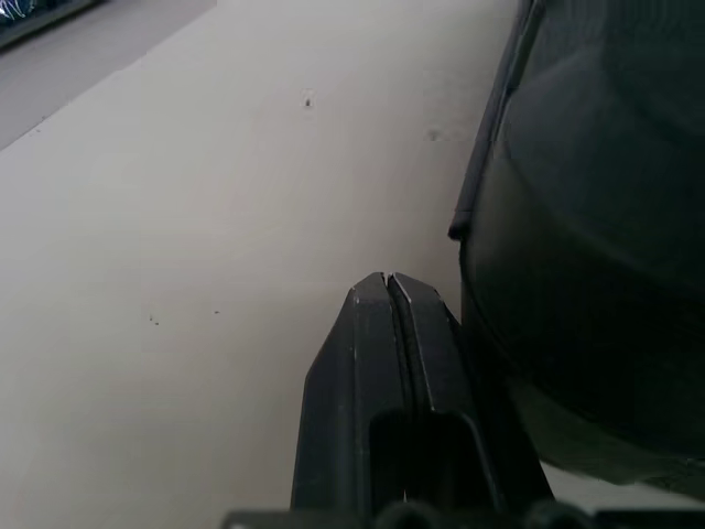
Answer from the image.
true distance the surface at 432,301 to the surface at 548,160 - 3.0 cm
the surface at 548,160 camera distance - 6.2 cm
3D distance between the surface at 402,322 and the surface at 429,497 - 2.6 cm
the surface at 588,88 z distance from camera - 6.1 cm
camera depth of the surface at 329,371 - 6.4 cm
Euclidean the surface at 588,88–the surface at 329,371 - 5.5 cm
